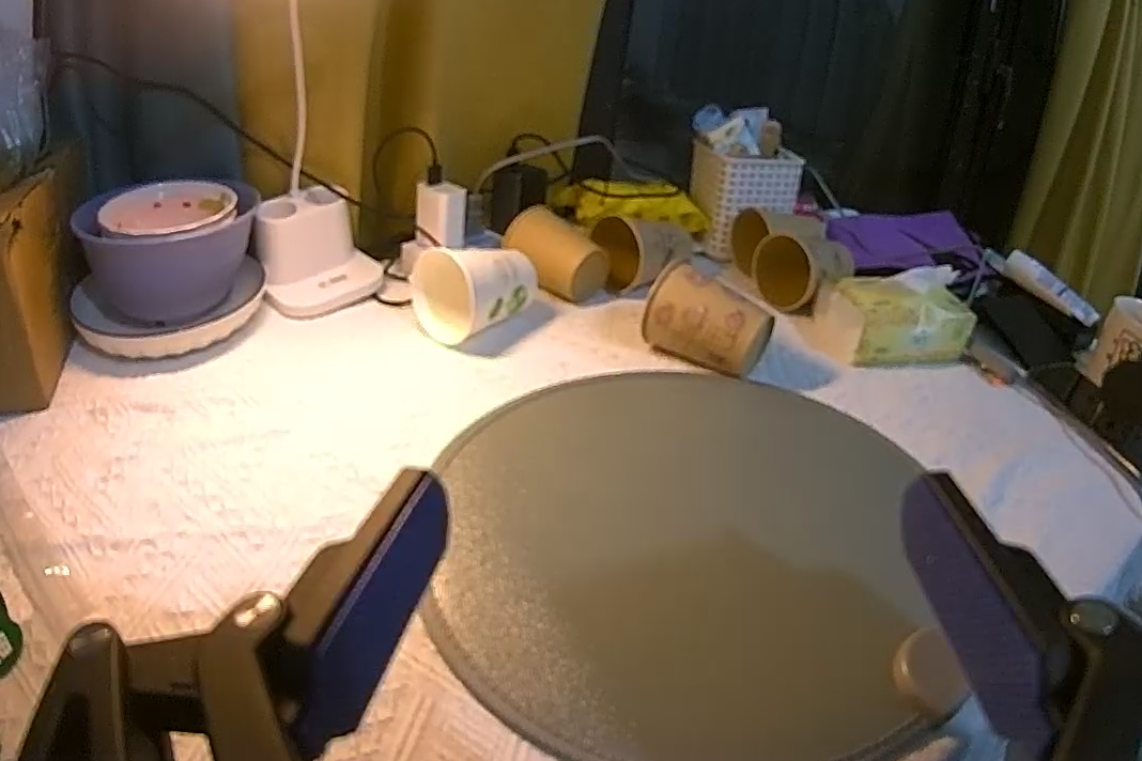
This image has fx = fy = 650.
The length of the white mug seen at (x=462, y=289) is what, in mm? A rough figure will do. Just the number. 94
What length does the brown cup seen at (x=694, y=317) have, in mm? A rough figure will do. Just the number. 95
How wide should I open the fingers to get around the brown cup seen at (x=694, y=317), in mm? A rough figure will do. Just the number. 63
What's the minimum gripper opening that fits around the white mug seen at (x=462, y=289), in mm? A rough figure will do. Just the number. 65
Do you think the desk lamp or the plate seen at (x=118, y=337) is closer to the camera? plate
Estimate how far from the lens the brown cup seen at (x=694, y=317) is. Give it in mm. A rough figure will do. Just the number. 481
